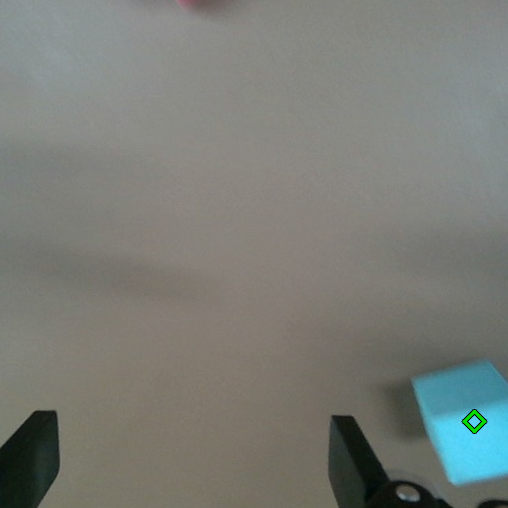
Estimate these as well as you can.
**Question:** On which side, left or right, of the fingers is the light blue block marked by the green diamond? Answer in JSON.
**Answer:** {"result": "right"}

